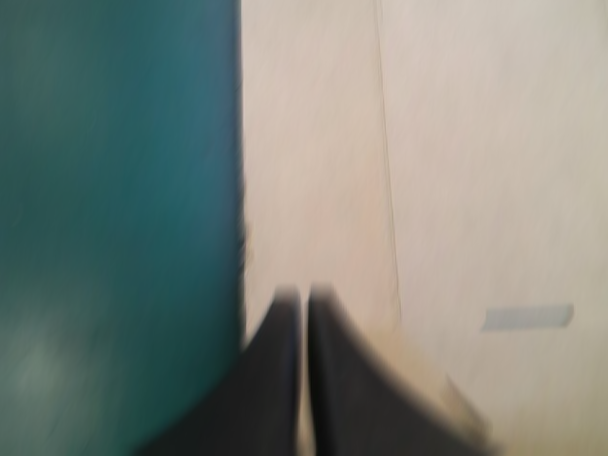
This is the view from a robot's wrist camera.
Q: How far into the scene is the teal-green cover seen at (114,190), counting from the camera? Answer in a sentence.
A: The photo places the teal-green cover seen at (114,190) at a depth of 299 millimeters.
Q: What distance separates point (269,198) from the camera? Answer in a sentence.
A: The depth of point (269,198) is 306 millimeters.
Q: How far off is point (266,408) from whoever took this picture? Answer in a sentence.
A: The distance from the camera to point (266,408) is 70 millimeters.
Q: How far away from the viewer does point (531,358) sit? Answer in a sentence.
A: Point (531,358) lies at roughly 300 millimeters from the camera.
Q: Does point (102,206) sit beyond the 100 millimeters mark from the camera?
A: Yes.
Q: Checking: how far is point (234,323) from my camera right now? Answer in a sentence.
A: Measured from the camera, point (234,323) is 290 millimeters away.
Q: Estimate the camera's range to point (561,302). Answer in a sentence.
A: In this image, the depth of point (561,302) is roughly 309 millimeters.
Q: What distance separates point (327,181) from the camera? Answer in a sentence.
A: From where the picture was taken, point (327,181) is about 311 millimeters away.
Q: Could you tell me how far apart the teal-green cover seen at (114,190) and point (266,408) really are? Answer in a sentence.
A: The real-world distance between the teal-green cover seen at (114,190) and point (266,408) is approximately 259 millimeters.
